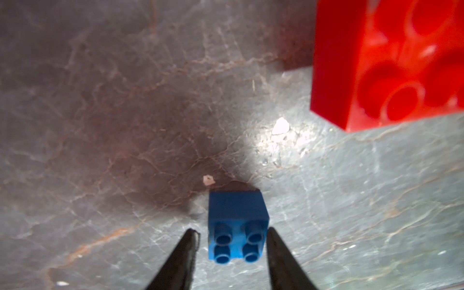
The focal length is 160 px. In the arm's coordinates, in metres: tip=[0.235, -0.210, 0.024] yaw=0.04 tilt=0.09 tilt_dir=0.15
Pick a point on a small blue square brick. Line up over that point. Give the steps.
Small blue square brick: pixel (237, 214)
Spot straight below the gripper: (230, 236)
Error right in the picture ≈ 0.004 m
Error up in the picture ≈ 0.020 m
Picture right, in the arm's axes = (cos(yaw), sin(yaw)) = (cos(0.04), sin(0.04)) = (0.999, 0.040)
Picture up, in the arm's axes = (-sin(yaw), cos(yaw)) = (-0.040, 0.999)
Move = error right * picture right + error up * picture up = 0.004 * (0.999, 0.040) + 0.020 * (-0.040, 0.999) = (0.003, 0.020) m
Target = tip + move = (0.235, -0.210) + (0.003, 0.020) = (0.238, -0.190) m
Distance to move = sqrt(0.003^2 + 0.020^2) = 0.02022 m
Lined up to begin with (within 0.02 m)? 0.02022 >= 0.02, so no
